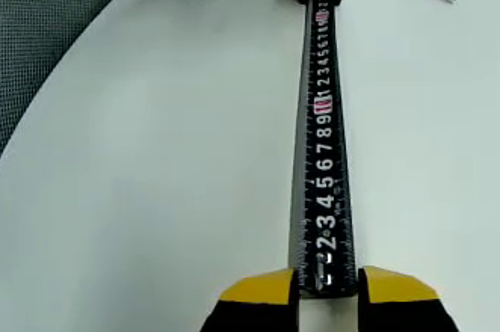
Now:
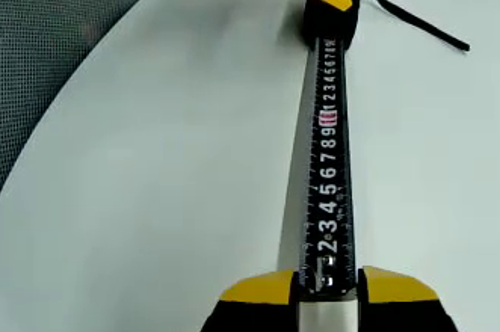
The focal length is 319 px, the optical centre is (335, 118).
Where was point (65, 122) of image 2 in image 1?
[63, 91]
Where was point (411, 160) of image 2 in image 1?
[409, 99]
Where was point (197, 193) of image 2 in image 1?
[195, 139]
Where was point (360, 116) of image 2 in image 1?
[355, 62]
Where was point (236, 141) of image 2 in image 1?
[233, 88]
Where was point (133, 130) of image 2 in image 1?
[131, 89]
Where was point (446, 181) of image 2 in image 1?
[446, 117]
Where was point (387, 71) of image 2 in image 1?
[380, 23]
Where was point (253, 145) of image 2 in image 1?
[250, 91]
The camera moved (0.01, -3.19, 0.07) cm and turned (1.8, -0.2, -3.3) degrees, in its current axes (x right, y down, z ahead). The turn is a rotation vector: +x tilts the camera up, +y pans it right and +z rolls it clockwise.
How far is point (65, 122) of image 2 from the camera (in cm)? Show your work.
Match in image 1: (63, 91)
Lens distortion: too large to triangulate
Depth by eye ≈ 19.0 cm
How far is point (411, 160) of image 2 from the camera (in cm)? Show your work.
Match in image 1: (409, 99)
Lens distortion: small
With the camera's turn undone = (409, 99) rotated by (-1.8, 0.2, 3.3) degrees = (411, 113)
Disparity in y = 113 - 160 = -47 px
Pixels from centre = 113 - 118 = -5 px
Depth = (focal length × move down - pixels from centre × move ahead) / disparity = (319 × (-3.19) - (-5) × 0.07) / (-47) = (-1017.61 - (-0.35)) / (-47) = -1017.26 / (-47) = 21.6 cm
